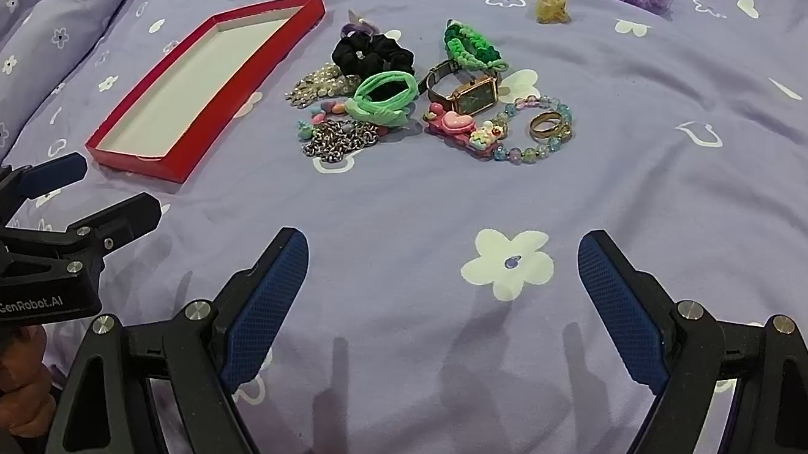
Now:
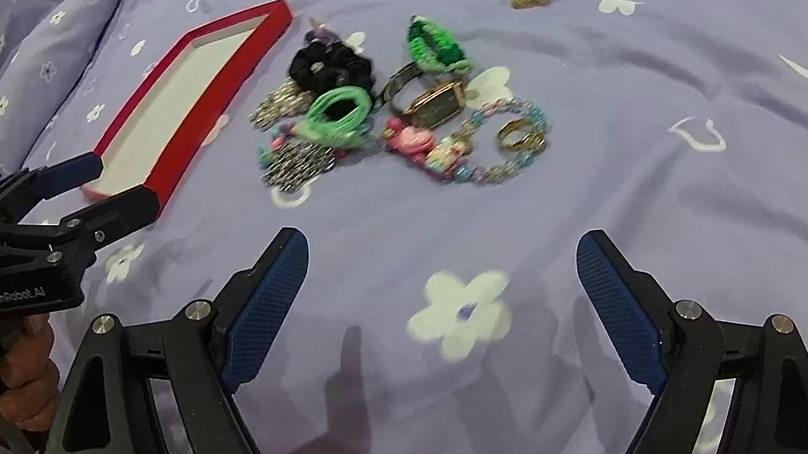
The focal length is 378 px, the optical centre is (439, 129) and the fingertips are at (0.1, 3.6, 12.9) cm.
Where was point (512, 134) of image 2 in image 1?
[542, 124]
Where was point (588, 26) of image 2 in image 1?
[605, 42]
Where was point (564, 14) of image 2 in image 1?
[583, 32]
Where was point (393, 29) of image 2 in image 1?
[429, 29]
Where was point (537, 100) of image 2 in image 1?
[562, 98]
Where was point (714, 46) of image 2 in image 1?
[713, 68]
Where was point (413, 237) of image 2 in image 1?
[458, 202]
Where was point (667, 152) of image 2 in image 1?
[674, 143]
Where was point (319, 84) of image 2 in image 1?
[364, 69]
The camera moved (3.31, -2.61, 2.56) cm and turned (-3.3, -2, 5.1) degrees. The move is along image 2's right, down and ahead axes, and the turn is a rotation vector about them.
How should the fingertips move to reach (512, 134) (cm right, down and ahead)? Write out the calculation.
Match in image 1: (542, 124)
Lens distortion: small
With the camera's turn undone = (542, 124) rotated by (3.3, 2, -5.1) degrees = (555, 92)
Parallax in x = 555 - 512 = 43 px
Pixels from centre = 555 - 439 = 116 px
Depth = (focal length × move right - pixels from centre × move ahead) / parallax = (378 × 3.31 - 116 × 2.56) / 43 = (1251.18 - 296.96) / 43 = 954.22 / 43 = 22.2 cm
Right of the camera = (x - centre x) × depth / focal length = (512 - 439) × 22.2 / 378 = 4.3 cm
Down from the camera = (y - centre y) × depth / focal length = (134 - 129) × 22.2 / 378 = 0.3 cm
Offset = (right, down, depth) - fingertips = (4.3, 0.3, 22.2) - (0.1, 3.6, 12.9) = (4.2, -3.3, 9.3) cm
Between the fingers? no
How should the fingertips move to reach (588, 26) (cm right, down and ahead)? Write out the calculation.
Match in image 1: (605, 42)
Lens distortion: too large to triangulate
Depth by eye ≈ 25.9 cm
Right of the camera ≈ 11.1 cm
Down from the camera ≈ -7.7 cm
Offset = (right, down, depth) - fingertips = (11.1, -7.7, 25.9) - (0.1, 3.6, 12.9) = (11.0, -11.3, 13.0) cm
Between the fingers? no
